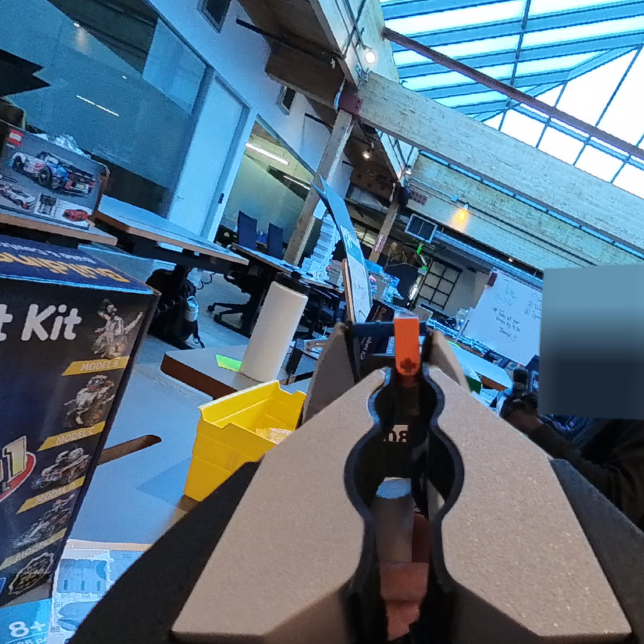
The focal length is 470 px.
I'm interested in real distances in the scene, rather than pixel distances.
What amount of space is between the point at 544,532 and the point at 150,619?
0.061m

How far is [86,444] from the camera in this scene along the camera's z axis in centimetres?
32.1

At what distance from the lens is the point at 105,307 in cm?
28.8

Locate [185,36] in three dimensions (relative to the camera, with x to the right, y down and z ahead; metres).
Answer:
(-1.297, -2.852, 6.002)

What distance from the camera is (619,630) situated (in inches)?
1.99

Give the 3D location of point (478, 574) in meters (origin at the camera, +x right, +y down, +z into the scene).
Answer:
(0.024, 0.038, 0.062)

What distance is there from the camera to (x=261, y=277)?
4.951 m

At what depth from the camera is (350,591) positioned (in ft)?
0.210

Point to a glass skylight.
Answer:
(639, 6)

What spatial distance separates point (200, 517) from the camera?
0.272 feet

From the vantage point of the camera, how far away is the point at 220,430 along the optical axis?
1.588 ft

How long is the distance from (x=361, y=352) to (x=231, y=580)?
0.101 meters

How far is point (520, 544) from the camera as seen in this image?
6.6cm
